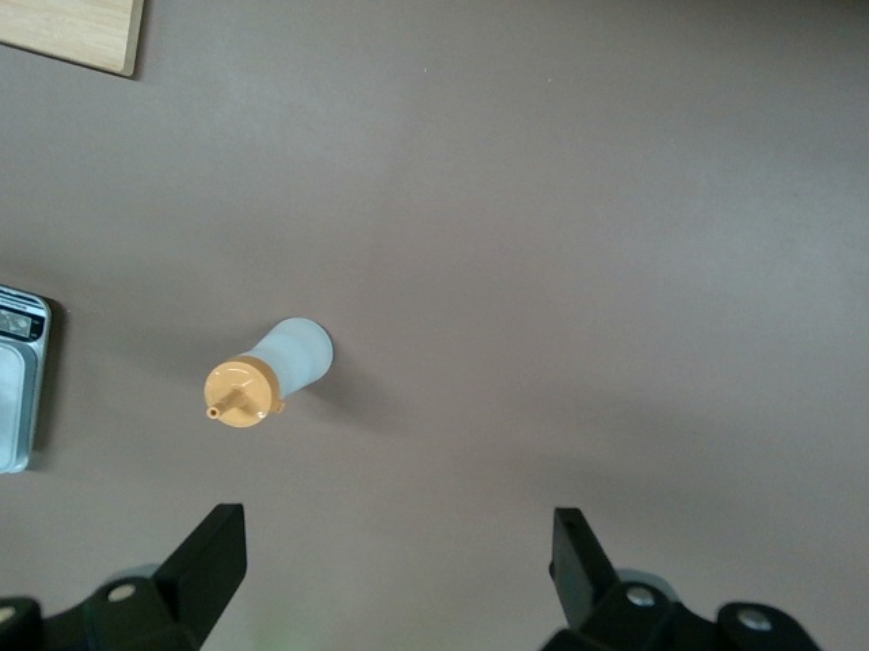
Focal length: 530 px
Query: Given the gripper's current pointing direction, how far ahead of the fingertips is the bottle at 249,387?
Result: 232 mm.
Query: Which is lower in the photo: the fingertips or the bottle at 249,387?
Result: The fingertips.
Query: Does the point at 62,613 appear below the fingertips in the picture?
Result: Yes.
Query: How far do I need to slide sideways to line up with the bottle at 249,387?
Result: 129 mm left.
